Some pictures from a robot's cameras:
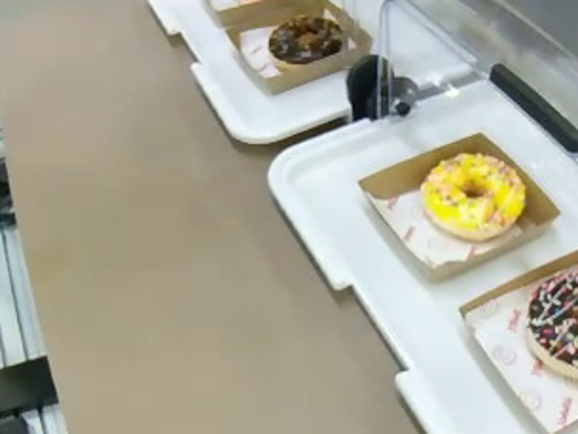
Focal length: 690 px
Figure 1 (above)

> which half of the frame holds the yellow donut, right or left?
right
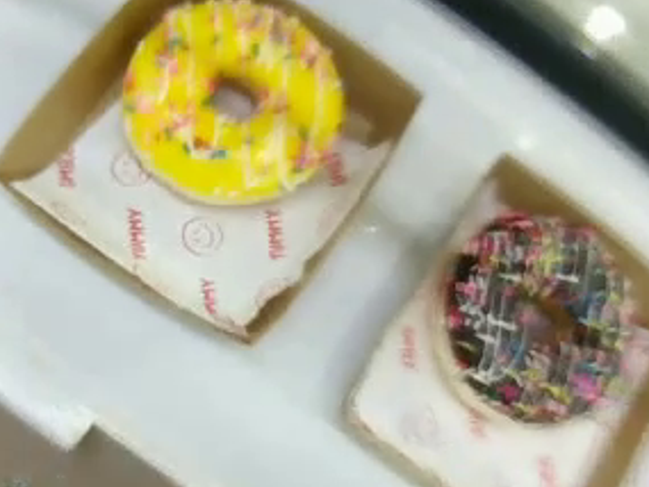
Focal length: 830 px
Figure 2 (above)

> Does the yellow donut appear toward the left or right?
left
